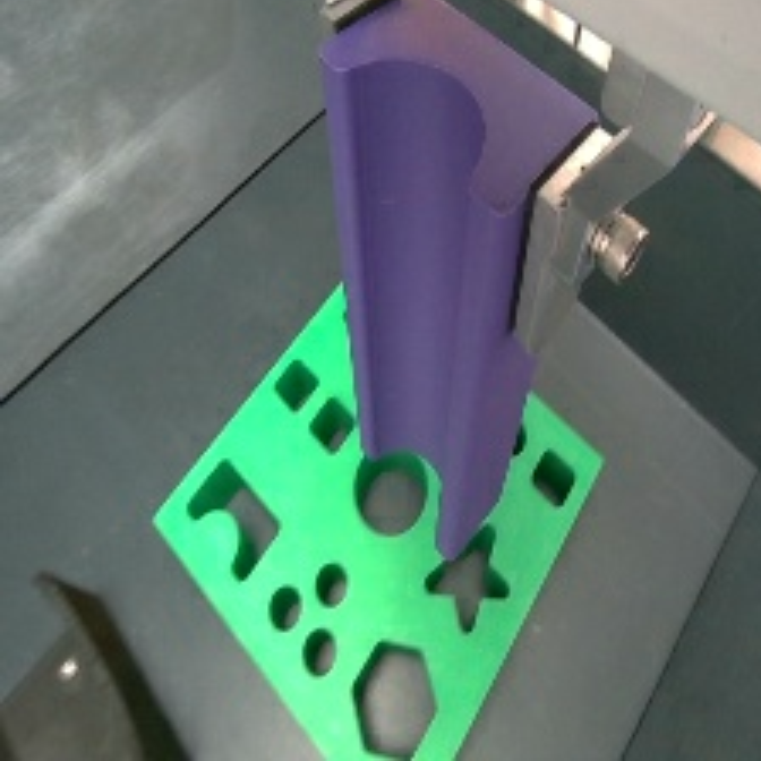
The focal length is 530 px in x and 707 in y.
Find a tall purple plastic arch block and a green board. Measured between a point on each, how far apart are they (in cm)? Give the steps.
Tall purple plastic arch block: at (443, 134), depth ≈ 14.2 cm
Green board: at (314, 555), depth ≈ 35.9 cm
Gap across the image ≈ 17.5 cm
Depth gap = 35.9 − 14.2 = 21.7 cm
Total distance = √(gap across the image² + depth gap²) = √(17.5² + 21.7²) = 27.9 cm
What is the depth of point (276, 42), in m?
0.55
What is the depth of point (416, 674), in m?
0.38
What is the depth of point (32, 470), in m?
0.43
